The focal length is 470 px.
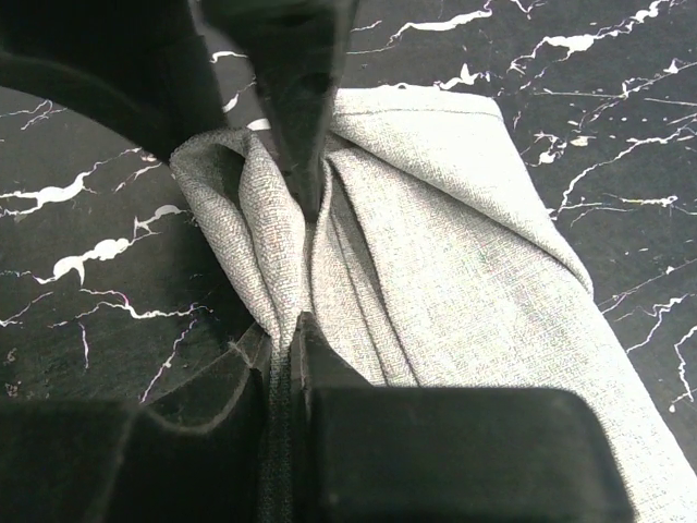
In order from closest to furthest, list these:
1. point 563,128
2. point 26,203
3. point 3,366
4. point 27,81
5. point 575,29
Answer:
point 27,81 < point 3,366 < point 26,203 < point 563,128 < point 575,29

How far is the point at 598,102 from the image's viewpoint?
0.245 metres

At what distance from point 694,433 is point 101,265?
0.736ft

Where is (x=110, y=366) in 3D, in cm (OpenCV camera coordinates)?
(-8.2, 3.6, 15.5)

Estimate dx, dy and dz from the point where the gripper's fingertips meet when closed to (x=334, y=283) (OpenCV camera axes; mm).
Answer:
(15, -11, 27)

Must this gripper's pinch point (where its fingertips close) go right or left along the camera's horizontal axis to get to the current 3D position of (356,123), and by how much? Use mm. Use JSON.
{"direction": "right", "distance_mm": 24}

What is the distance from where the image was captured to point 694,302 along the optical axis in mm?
203

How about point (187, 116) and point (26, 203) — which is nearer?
point (187, 116)

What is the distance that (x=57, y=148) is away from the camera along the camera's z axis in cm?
18.8

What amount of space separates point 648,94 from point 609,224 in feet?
0.295

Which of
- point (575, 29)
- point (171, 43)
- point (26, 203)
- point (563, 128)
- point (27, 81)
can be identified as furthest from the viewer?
point (575, 29)

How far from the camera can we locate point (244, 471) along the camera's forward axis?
0.078 metres

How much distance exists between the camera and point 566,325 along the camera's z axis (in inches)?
7.06

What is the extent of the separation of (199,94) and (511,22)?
19.9cm

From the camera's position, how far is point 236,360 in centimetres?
9.9

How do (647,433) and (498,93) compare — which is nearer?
(647,433)

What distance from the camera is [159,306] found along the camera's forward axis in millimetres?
166

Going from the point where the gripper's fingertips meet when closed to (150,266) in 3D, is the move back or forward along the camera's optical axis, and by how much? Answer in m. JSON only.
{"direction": "forward", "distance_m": 0.025}

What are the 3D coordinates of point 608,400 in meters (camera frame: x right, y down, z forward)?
(0.089, 0.048, 0.170)

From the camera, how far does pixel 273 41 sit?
3.38 inches

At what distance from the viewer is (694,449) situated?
0.176 m

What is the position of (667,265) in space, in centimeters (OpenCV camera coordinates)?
(13.3, 0.2, 20.9)

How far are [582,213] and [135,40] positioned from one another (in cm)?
18.8

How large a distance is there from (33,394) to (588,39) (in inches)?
12.18

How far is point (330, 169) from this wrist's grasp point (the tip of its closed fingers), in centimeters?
7.1

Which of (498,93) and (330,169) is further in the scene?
(498,93)

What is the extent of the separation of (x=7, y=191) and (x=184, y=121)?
0.106 meters
